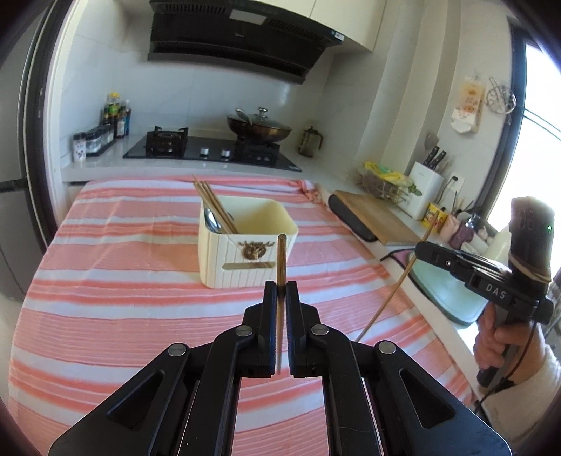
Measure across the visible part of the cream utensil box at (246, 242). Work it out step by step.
Actual span ≈ 17.6 cm
Edge pixels: (245, 286), (249, 198)
Span in pixels = √((249 - 245)² + (286 - 198)²) = 88 px
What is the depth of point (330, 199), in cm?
76.8
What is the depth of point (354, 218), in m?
0.668
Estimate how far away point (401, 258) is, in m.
0.513
